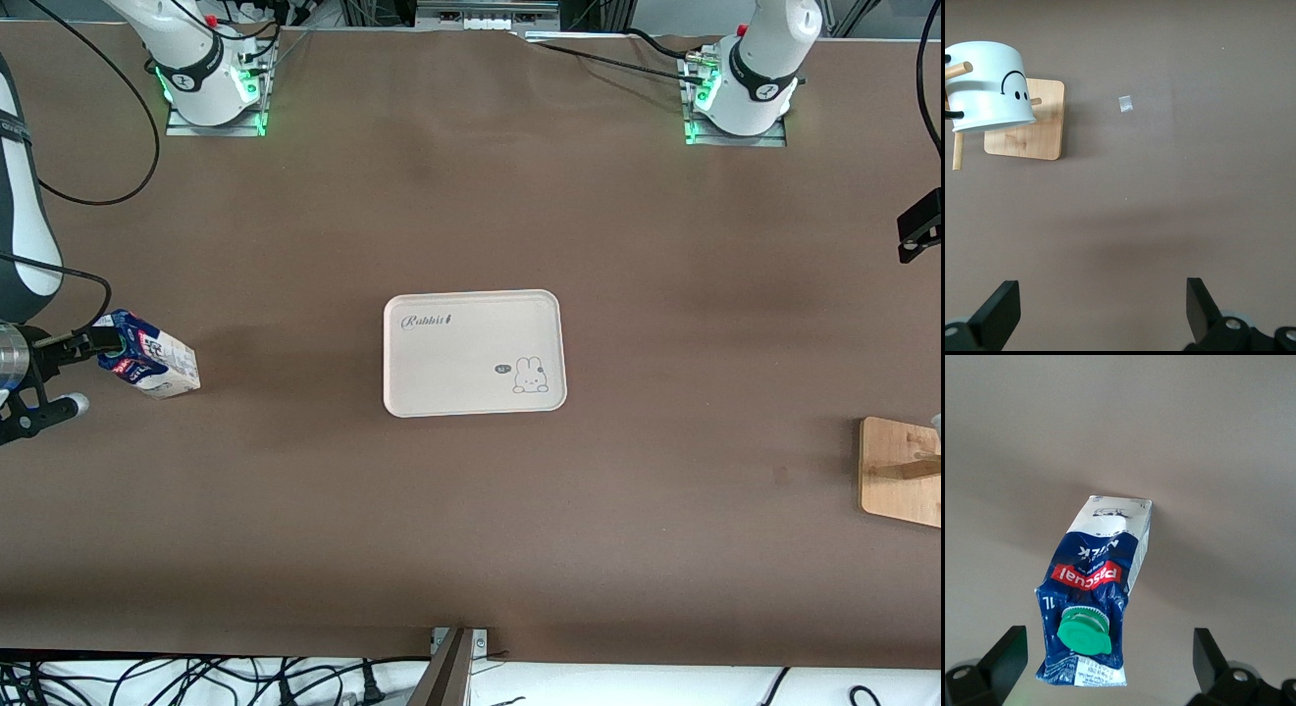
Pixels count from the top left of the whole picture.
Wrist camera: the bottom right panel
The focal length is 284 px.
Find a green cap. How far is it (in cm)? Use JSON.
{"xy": [1085, 632], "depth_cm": 16.7}
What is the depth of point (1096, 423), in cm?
30.3
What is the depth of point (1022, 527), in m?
0.368
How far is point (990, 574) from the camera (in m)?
0.408
